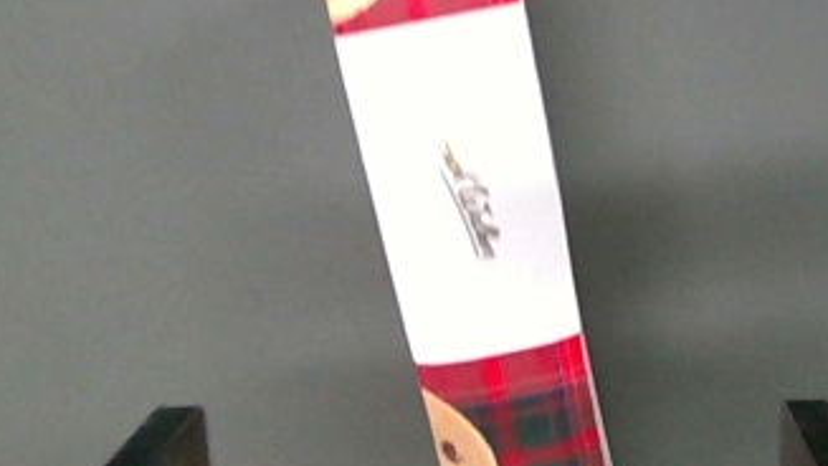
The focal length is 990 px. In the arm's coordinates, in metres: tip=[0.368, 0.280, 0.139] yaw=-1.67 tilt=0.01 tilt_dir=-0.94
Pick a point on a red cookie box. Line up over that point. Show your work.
Red cookie box: at (487, 310)
Where the gripper would land: (500, 288)
Gap right in the picture ≈ -0.004 m
Gap up in the picture ≈ -0.004 m
Picture right, in the arm's axes = (cos(yaw), sin(yaw)) = (cos(-1.67), sin(-1.67)) = (-0.099, -0.995)
Picture up, in the arm's axes = (-sin(yaw), cos(yaw)) = (0.995, -0.099)
Move = gap right * picture right + gap up * picture up = -0.004 * (-0.099, -0.995) + (-0.004) * (0.995, -0.099) = (-0.004, 0.004) m
Goal = tip + move = (0.368, 0.280) + (-0.004, 0.004) = (0.364, 0.284) m
Length of the move = sqrt((-0.004)^2 + 0.004^2) = 0.006 m
Lined up to begin with (within 0.02 m)? 0.006 < 0.02, so yes
